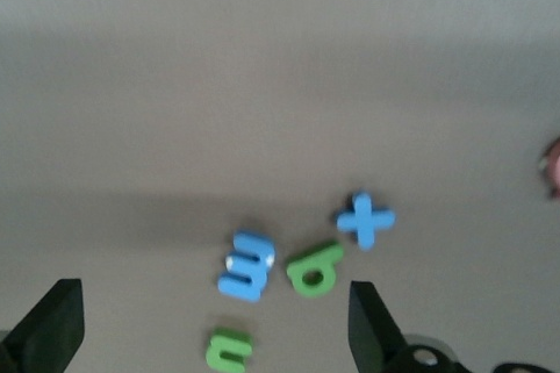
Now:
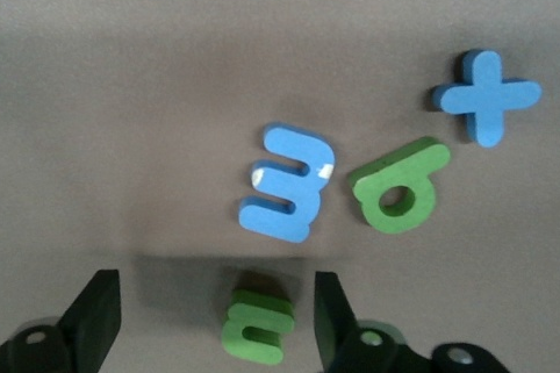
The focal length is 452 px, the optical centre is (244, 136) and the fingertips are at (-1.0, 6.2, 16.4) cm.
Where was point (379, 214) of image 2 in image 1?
[302, 286]
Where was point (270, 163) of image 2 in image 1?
[236, 254]
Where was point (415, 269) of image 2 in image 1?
[326, 318]
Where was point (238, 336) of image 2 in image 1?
[216, 356]
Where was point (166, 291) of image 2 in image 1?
[171, 326]
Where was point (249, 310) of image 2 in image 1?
[223, 340]
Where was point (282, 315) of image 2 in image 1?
[245, 344]
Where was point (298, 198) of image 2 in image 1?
[253, 275]
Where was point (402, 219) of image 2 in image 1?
[316, 289]
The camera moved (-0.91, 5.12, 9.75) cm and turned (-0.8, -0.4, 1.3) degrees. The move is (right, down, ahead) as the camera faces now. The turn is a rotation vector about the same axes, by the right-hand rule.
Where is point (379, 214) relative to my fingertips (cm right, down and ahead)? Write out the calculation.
In image 1: (302, 286)
Lens distortion: small
With the camera's turn undone = (302, 286) rotated by (0.8, 0.4, -1.3) degrees = (308, 278)
Shift in x = 308 - 379 = -71 px
Pixels from centre = 308 - 244 = 64 px
Depth = (focal length * move right - pixels from centre * move ahead) / shift = (452 * (-0.91) - 64 * 9.75) / (-71) = (-411.32 - 624) / (-71) = -1035.32 / (-71) = 14.6 cm
Right of the camera = (x - centre x) * depth / focal length = (379 - 244) * 14.6 / 452 = 4.4 cm
Down from the camera = (y - centre y) * depth / focal length = (214 - 136) * 14.6 / 452 = 2.5 cm
Offset = (right, down, depth) - fingertips = (4.4, 2.5, 14.6) - (-1.0, 6.2, 16.4) = (5.4, -3.7, -1.8) cm
Would the fingertips close on that exact spot? no
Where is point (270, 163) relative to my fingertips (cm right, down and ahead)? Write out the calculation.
In image 1: (236, 254)
Lens distortion: small
With the camera's turn undone = (236, 254) rotated by (0.8, 0.4, -1.3) degrees = (242, 247)
Shift in y = 247 - 163 = 84 px
Pixels from centre = 247 - 136 = 111 px
Depth = (focal length * move down - pixels from centre * move ahead) / shift = (452 * 5.12 - 111 * 9.75) / 84 = (2314.24 - 1082.25) / 84 = 1231.99 / 84 = 14.7 cm
Right of the camera = (x - centre x) * depth / focal length = (270 - 244) * 14.7 / 452 = 0.8 cm
Down from the camera = (y - centre y) * depth / focal length = (163 - 136) * 14.7 / 452 = 0.9 cm
Offset = (right, down, depth) - fingertips = (0.8, 0.9, 14.7) - (-1.0, 6.2, 16.4) = (1.8, -5.3, -1.7) cm
Would the fingertips close on that exact spot? no
